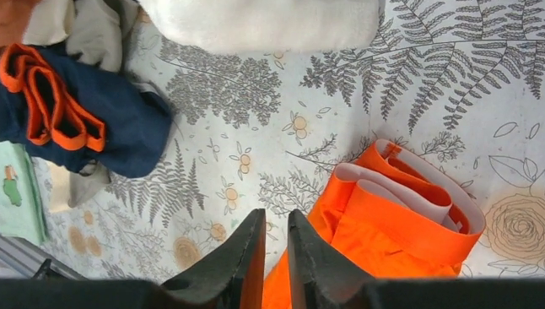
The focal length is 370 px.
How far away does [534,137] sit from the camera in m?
0.192

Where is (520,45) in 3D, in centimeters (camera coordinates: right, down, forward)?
(12.8, -5.7, 18.8)

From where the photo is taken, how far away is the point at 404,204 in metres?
0.210

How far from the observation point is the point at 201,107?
31.7 centimetres

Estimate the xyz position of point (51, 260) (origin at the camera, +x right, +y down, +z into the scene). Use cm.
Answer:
(-33.3, 16.0, 54.5)

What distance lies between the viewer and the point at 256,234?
4.41 inches

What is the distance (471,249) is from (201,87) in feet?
0.765

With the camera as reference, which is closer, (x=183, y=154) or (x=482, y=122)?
(x=482, y=122)

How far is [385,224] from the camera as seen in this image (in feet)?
0.711

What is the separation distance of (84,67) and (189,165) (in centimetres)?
12.9

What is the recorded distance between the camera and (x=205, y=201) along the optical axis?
0.338 m

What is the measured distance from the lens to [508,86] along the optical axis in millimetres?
194

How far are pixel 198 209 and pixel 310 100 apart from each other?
158 mm

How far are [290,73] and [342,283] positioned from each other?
20.9cm

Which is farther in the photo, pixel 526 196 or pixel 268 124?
pixel 268 124

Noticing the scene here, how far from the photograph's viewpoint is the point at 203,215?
13.52 inches

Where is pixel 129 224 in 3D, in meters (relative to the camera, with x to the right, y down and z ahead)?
(-0.163, 0.080, 0.414)

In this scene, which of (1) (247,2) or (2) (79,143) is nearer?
(1) (247,2)

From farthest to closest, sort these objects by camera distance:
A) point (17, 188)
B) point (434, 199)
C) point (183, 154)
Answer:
point (17, 188), point (183, 154), point (434, 199)

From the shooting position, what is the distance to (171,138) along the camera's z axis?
34.5 centimetres

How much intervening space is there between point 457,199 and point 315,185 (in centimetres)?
9.7

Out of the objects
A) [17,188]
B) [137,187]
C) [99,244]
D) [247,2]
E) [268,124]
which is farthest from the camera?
[17,188]

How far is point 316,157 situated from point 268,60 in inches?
3.13
